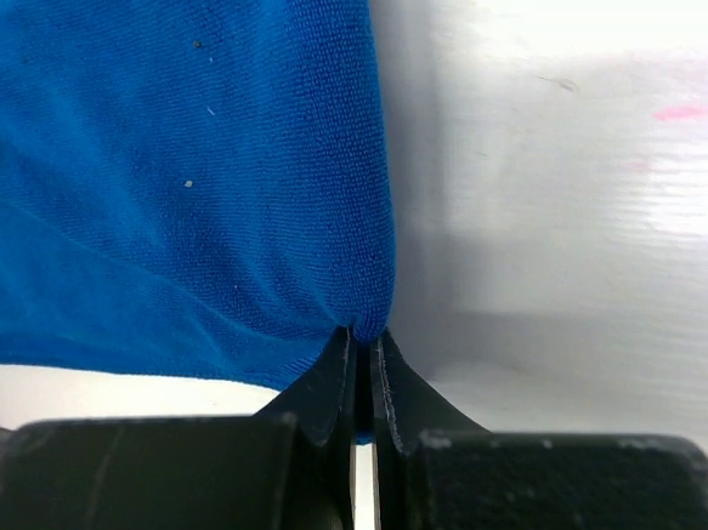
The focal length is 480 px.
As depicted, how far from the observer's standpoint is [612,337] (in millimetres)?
129

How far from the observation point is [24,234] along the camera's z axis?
8.09 inches

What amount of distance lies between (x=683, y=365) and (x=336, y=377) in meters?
0.096

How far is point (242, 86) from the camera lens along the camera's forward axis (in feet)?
0.474

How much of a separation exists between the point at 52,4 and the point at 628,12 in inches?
6.56

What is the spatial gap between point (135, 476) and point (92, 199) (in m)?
0.174

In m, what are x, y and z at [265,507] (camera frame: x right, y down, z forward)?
(-0.006, 0.017, 0.032)

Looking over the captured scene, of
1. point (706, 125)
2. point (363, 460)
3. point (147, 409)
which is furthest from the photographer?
point (147, 409)

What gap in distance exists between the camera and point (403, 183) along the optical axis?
0.455 ft

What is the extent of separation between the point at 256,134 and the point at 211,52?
28 millimetres

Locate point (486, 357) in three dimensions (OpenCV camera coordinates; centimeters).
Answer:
(4.1, 2.9, 14.7)

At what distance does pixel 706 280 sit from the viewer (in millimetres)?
115

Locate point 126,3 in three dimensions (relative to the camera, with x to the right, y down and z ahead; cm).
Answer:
(-6.9, -8.0, 14.9)

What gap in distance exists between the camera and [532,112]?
4.66 inches

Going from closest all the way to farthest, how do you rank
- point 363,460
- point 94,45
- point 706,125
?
1. point 706,125
2. point 94,45
3. point 363,460

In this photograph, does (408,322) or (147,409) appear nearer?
(408,322)

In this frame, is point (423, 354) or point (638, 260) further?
point (423, 354)

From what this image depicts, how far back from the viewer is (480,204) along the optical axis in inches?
5.18

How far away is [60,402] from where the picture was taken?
262mm

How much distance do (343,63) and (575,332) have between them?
9.8 cm

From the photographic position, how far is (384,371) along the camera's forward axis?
10.3cm

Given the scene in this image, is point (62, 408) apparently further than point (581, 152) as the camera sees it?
Yes

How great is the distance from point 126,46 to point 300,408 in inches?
5.28
